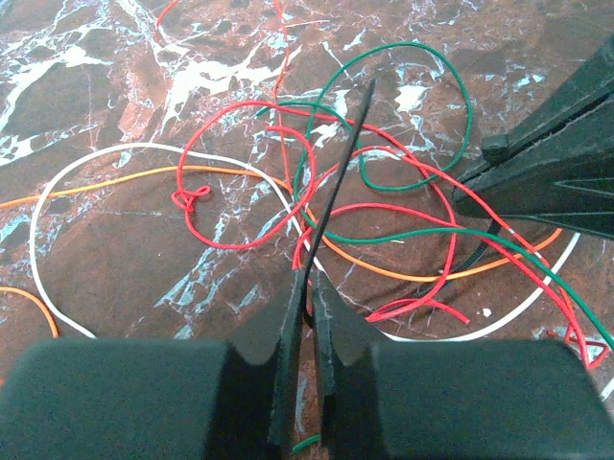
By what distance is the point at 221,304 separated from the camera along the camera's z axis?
17.1cm

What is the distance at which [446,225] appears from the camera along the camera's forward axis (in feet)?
0.57

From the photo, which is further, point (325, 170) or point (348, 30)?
point (348, 30)

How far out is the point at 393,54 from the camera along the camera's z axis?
22.2cm

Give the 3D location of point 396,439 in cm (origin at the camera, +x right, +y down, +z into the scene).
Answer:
(0.7, 1.6, 2.9)

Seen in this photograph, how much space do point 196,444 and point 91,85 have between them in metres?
0.28

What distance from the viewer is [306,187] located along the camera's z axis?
7.54 inches

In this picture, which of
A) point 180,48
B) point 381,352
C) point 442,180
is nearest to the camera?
point 381,352

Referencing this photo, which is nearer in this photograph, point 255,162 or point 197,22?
point 255,162

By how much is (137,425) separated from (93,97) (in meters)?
0.26

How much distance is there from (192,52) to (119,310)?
16.9cm

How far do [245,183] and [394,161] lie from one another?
0.08m

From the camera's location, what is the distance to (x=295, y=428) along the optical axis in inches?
5.78

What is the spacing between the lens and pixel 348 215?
183mm

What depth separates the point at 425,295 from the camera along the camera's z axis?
0.16 metres

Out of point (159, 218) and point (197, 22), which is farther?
point (197, 22)

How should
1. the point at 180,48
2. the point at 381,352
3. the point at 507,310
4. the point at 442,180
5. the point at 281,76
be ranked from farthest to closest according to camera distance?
the point at 180,48
the point at 281,76
the point at 442,180
the point at 507,310
the point at 381,352

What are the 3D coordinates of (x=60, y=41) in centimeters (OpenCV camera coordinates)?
(-17.7, -13.6, 26.5)

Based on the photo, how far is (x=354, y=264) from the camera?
17.2cm

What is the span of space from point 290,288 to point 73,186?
166mm

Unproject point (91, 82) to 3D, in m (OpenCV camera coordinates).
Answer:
(-0.142, -0.097, 0.244)

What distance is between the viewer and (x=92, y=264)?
18.8 cm

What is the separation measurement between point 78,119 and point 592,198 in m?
0.27
